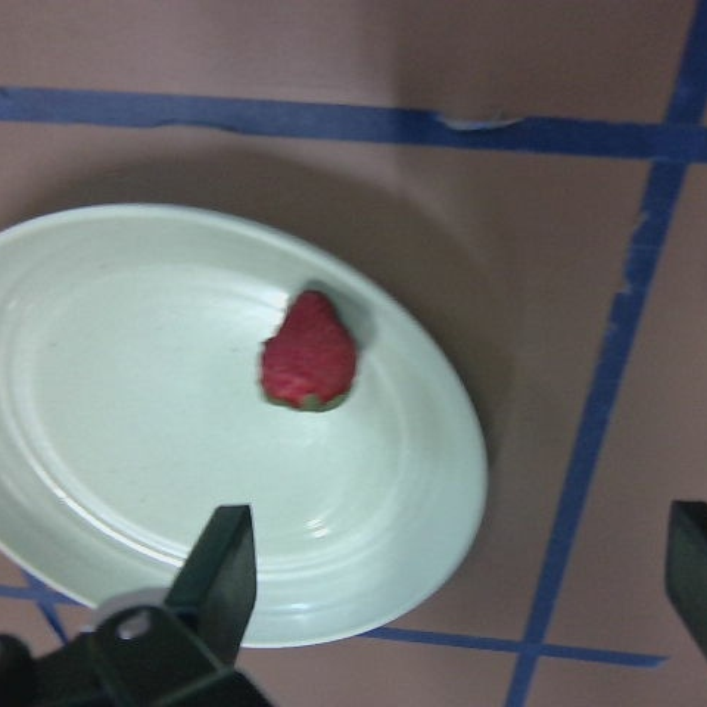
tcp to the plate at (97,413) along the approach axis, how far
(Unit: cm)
8.5

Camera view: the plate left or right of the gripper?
left

